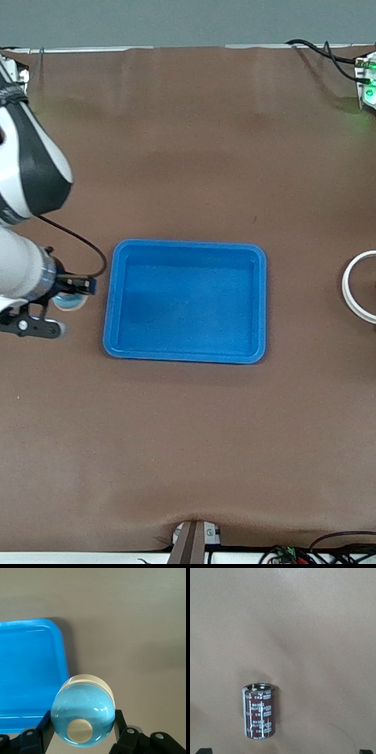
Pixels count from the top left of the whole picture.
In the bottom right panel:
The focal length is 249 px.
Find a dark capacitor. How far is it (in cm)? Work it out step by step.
Position in the image: (259, 710)
Edges: (258, 683), (259, 739)
Size in the image = √((259 - 258)² + (739 - 683)²) = 56 px
Actual size ≈ 5.2 cm
Depth = focal length · actual size / size in the image = 249 · 5.2 / 56 = 23.1 cm
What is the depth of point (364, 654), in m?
0.23
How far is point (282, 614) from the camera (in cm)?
22.8
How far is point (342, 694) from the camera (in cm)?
23.9
